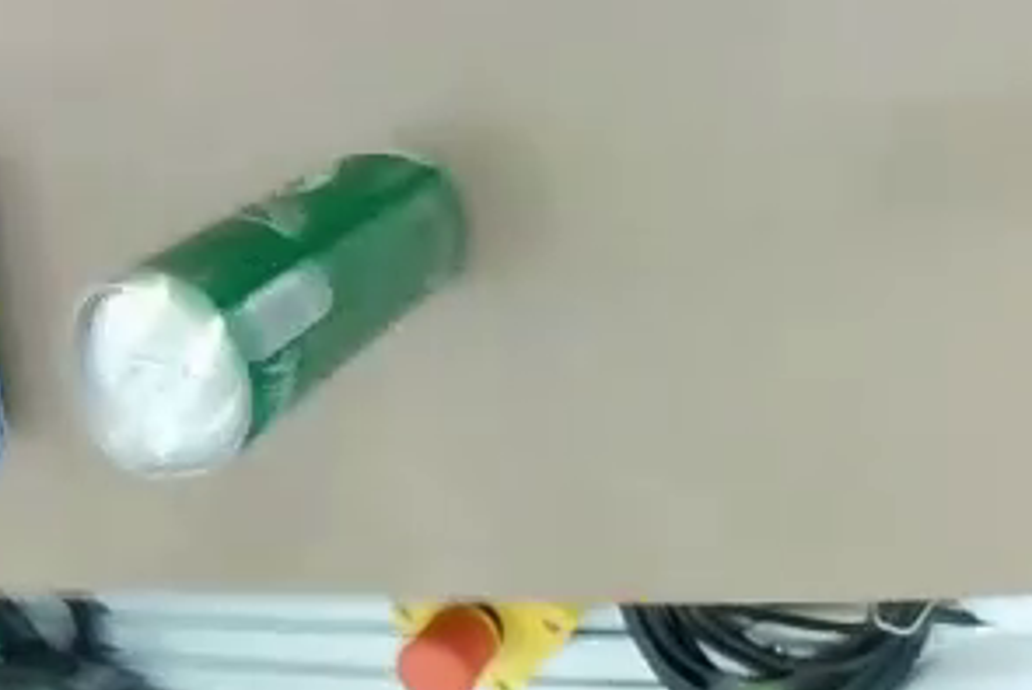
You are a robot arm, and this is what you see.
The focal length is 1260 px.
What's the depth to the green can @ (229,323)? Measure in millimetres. Close to 282 millimetres.
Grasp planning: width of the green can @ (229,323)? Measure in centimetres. Looks like 4.7 centimetres.
